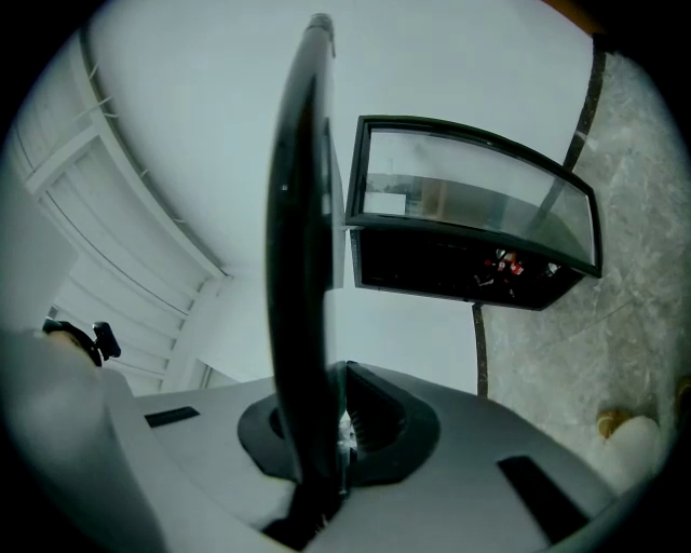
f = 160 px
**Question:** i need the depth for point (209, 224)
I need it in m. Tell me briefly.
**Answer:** Roughly 1.14 metres.

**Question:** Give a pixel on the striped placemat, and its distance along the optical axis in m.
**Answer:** I can't spot any striped placemat.

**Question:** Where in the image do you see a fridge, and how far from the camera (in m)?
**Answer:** (463, 269), 0.69 metres

